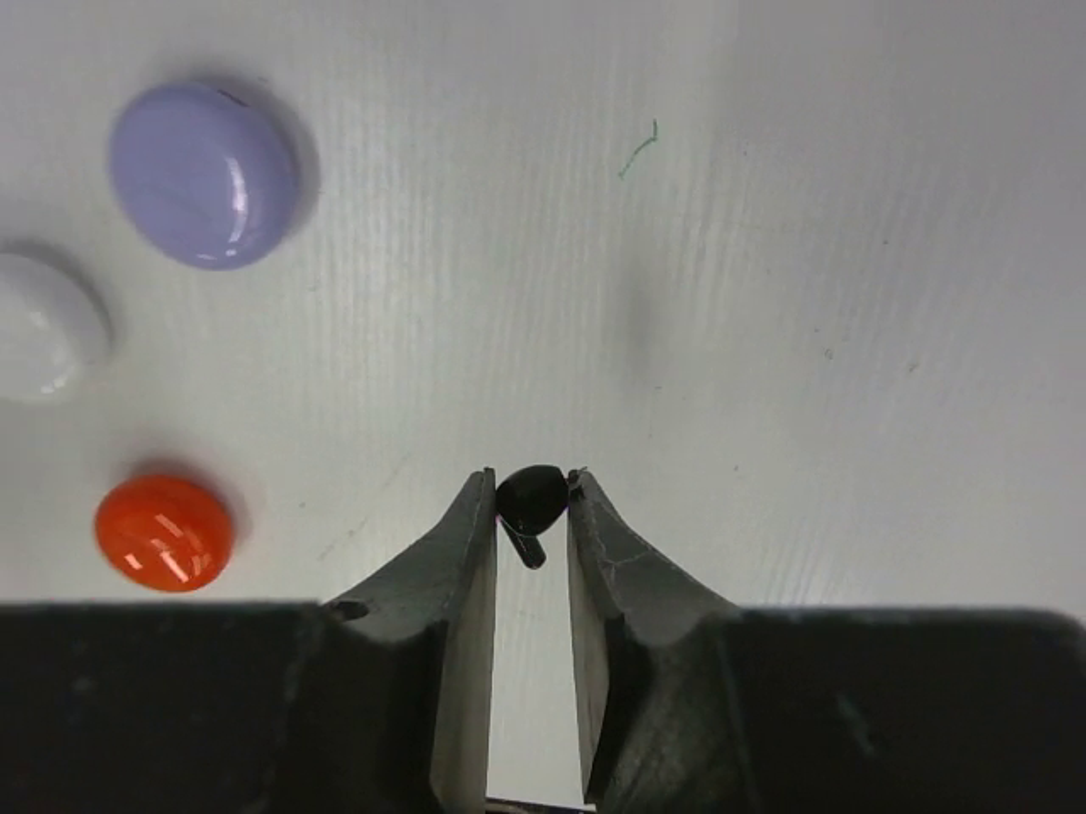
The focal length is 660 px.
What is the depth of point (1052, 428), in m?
0.206
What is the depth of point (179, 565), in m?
0.239
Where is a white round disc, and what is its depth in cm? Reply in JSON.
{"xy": [55, 331], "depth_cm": 20.7}
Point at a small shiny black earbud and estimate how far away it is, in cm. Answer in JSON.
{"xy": [533, 496], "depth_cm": 14.1}
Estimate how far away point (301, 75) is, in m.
0.175
